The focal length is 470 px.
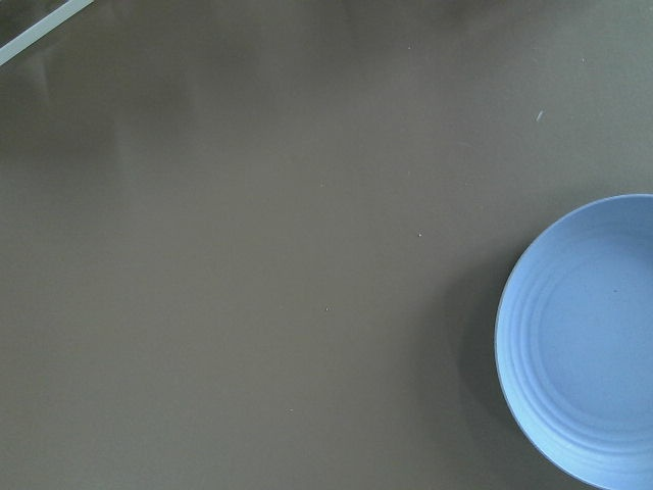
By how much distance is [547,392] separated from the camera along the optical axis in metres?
0.375

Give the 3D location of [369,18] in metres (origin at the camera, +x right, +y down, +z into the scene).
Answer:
(0.035, -0.188, 0.390)

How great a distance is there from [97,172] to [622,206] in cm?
41.5

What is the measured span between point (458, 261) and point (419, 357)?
0.083 metres

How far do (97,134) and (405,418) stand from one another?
338mm

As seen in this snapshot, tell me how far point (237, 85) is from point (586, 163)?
29.3 centimetres

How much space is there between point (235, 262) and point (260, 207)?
4.9 centimetres

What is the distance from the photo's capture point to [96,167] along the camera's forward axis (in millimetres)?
385

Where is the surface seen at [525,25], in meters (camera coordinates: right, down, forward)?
(0.164, -0.184, 0.391)

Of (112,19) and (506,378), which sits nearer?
(506,378)

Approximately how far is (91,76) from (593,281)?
1.444ft

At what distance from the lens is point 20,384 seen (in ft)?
1.240

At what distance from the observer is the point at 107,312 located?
38.1 centimetres

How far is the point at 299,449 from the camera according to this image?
378 millimetres

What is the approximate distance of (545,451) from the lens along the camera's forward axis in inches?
13.79

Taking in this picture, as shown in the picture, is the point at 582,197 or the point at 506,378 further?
the point at 582,197

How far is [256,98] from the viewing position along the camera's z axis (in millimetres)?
387

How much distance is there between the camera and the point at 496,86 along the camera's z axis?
0.389 m

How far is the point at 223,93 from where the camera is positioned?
15.26 inches

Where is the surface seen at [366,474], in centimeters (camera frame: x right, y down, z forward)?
(3.2, 18.0, 37.7)
